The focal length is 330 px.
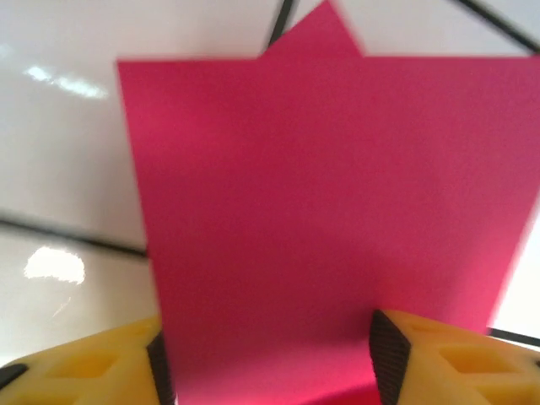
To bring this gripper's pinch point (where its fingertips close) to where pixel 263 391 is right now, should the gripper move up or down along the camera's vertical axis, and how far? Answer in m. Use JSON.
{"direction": "down", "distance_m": 0.021}

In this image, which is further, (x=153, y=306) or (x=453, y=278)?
(x=453, y=278)

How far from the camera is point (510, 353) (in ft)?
0.212

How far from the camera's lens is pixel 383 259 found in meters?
0.103

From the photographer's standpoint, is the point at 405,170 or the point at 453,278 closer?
the point at 405,170

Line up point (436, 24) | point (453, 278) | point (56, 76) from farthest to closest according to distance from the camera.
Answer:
point (453, 278) > point (436, 24) > point (56, 76)

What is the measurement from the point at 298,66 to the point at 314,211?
37mm

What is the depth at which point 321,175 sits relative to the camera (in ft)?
0.294

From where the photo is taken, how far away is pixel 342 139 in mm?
90

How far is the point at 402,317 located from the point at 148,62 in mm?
85

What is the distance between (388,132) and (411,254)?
41 mm

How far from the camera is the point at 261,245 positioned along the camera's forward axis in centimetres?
8.8

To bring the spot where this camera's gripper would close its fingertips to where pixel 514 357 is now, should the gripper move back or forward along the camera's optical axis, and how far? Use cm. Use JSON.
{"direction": "back", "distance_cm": 3.0}

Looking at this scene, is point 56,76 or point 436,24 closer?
point 56,76

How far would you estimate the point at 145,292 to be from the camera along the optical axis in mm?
97

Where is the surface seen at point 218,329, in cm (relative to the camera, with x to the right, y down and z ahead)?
(-1.4, 3.3, 8.9)

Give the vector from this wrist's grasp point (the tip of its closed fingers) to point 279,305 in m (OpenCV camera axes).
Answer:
(0.001, -0.007, 0.001)

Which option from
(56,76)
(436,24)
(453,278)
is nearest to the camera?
(56,76)

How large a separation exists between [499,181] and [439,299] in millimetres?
47

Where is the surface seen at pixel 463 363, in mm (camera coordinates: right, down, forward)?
(42, 34, 71)

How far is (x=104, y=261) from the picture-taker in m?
0.091

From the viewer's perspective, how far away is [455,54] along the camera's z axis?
0.333 ft

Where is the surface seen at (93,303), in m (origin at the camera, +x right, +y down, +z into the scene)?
(-0.050, 0.028, 0.094)

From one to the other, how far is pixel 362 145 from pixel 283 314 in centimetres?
5.2

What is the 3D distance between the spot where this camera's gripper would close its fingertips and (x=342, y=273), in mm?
25

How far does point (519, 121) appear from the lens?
0.112 m

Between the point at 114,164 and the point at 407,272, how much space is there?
0.308ft
